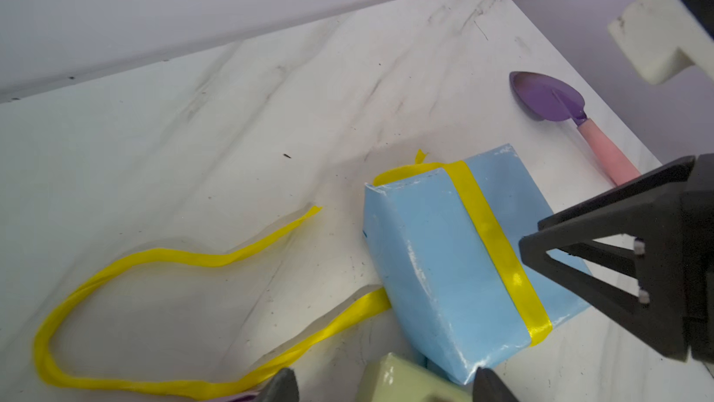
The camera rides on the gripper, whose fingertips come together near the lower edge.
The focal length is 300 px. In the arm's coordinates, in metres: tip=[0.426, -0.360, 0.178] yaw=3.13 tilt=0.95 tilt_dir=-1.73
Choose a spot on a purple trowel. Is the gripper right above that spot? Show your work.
Purple trowel: pixel (549, 95)
Going straight down, the gripper lands at: (351, 380)
Offset right in the picture ≈ 0.232 m
Offset up in the picture ≈ 0.300 m
Picture right, in the arm's axes = (cos(yaw), sin(yaw)) = (cos(3.13), sin(3.13)) = (-1.000, 0.012)
Picture up, in the arm's axes = (-sin(yaw), cos(yaw)) = (-0.012, -1.000)
Move = offset right * picture right + offset up * picture up = 0.232 * (-1.000, 0.012) + 0.300 * (-0.012, -1.000) = (-0.236, -0.297) m
New position = tip + move = (0.426, -0.360) + (-0.236, -0.297) = (0.190, -0.657) m
Distance to move = sqrt((-0.236)^2 + (-0.297)^2) = 0.379 m
Lined up (within 0.02 m)? 0.379 >= 0.02, so no
